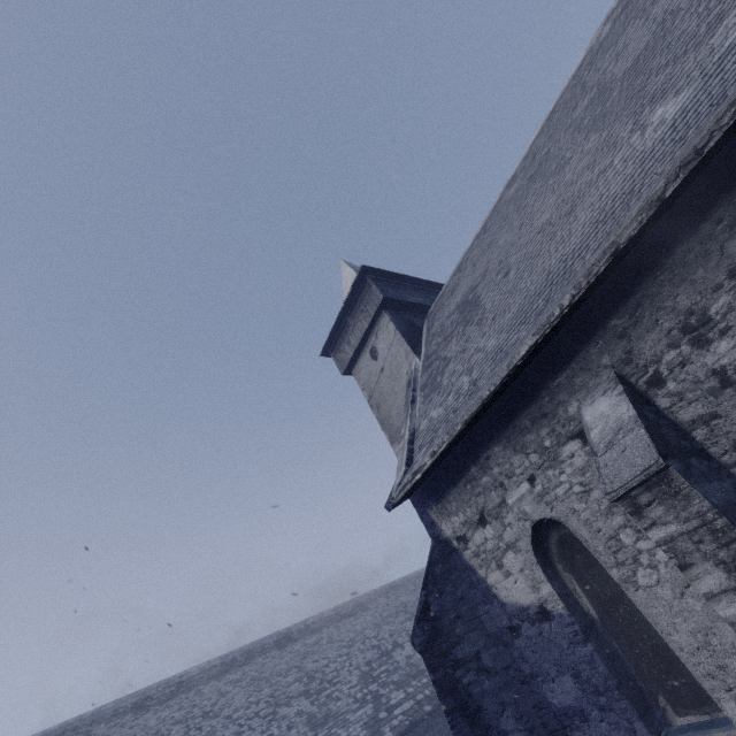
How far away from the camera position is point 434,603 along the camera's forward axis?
6.62 metres

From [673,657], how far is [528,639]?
74.5 inches

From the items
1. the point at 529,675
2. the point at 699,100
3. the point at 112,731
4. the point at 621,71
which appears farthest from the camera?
the point at 112,731

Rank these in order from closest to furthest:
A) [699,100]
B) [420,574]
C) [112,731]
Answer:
[699,100] < [112,731] < [420,574]

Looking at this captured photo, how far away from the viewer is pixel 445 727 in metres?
15.8

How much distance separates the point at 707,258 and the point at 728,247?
18 centimetres

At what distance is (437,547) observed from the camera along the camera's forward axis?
23.3 feet

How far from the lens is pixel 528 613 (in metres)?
5.81

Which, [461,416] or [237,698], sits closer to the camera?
[461,416]

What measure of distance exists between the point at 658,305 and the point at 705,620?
3.60 metres

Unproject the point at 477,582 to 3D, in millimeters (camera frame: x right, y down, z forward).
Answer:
(1970, 3847, 6602)

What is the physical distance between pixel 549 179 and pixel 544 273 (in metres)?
3.07

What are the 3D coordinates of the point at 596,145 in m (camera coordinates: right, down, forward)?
(4.01, -3.91, 6.47)

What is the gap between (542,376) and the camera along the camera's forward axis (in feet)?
18.6

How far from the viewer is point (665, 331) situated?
4.42 m

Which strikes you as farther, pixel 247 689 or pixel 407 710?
pixel 247 689

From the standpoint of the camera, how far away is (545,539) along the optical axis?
233 inches

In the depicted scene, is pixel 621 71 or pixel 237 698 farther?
pixel 237 698

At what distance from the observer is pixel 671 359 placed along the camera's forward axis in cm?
437

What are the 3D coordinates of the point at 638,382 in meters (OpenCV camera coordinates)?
(3.41, 0.18, 4.63)

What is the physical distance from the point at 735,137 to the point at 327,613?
2690 cm

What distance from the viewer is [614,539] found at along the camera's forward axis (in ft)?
15.9

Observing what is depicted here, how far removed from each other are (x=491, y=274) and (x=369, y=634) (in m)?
21.5
